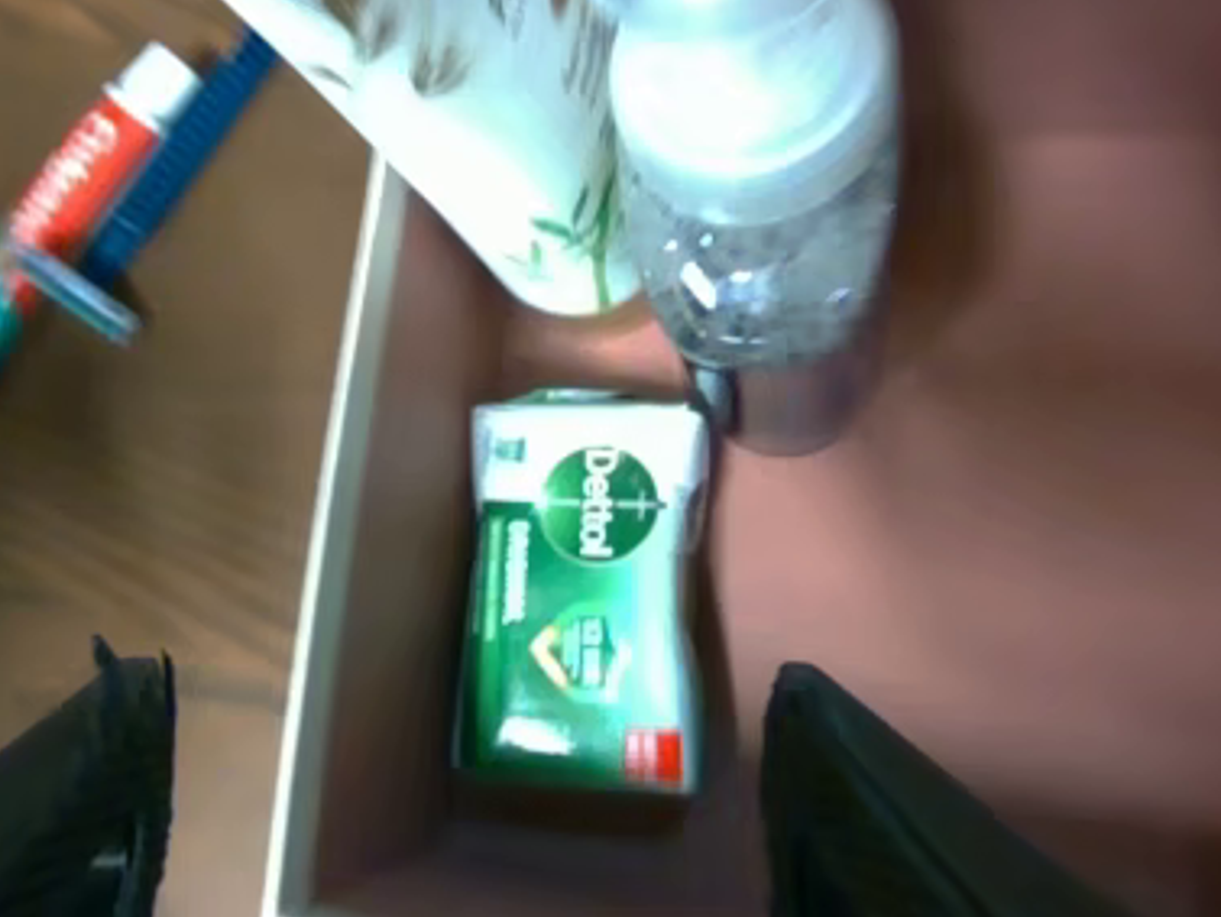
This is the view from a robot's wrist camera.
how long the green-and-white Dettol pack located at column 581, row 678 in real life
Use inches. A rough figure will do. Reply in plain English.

Around 3 in, longest side.

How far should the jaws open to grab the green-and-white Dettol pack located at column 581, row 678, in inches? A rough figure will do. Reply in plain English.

Approximately 2 in.

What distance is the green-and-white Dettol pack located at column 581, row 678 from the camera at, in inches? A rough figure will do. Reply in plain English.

9 in, roughly.

